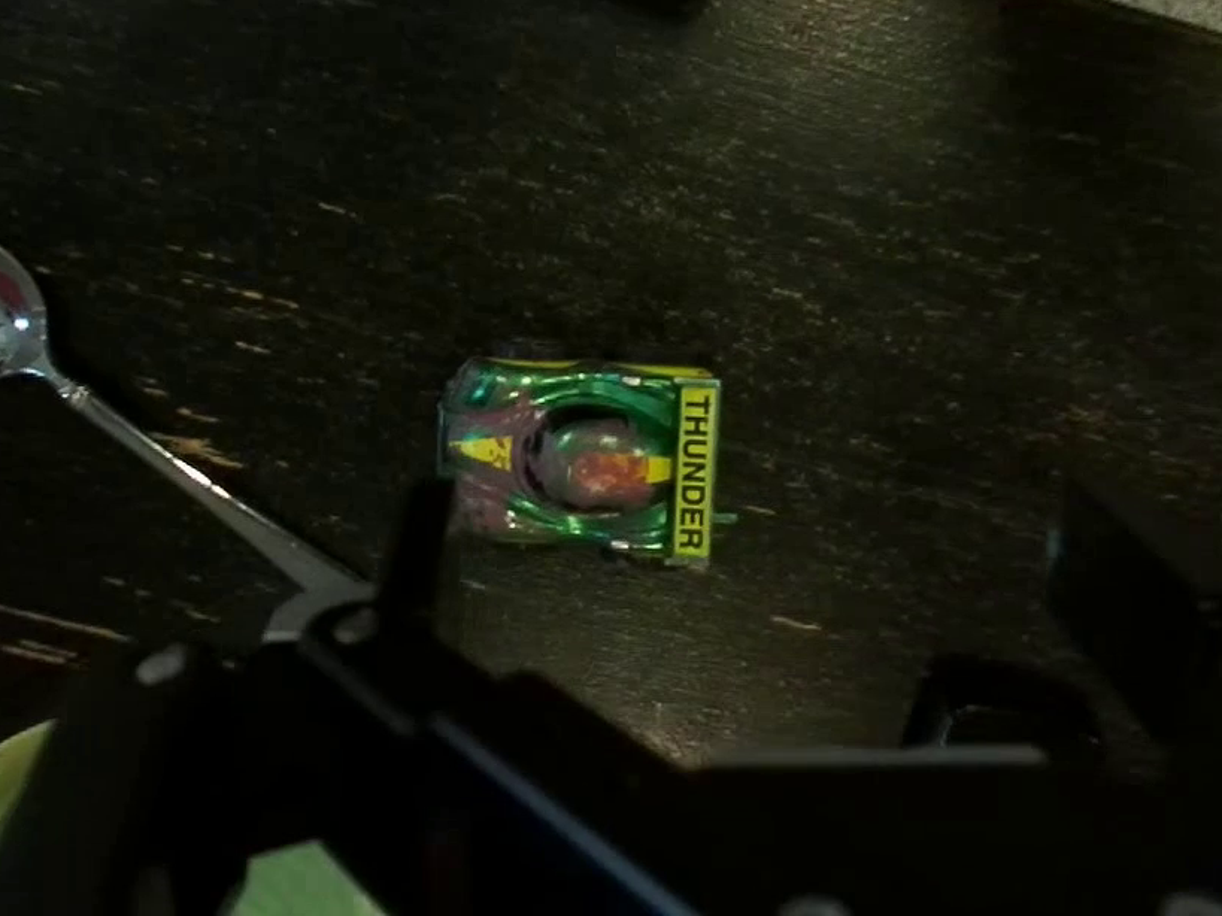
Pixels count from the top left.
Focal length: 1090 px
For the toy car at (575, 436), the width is 5 cm.
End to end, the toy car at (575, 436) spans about 8 cm.
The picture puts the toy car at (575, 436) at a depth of 29 cm.
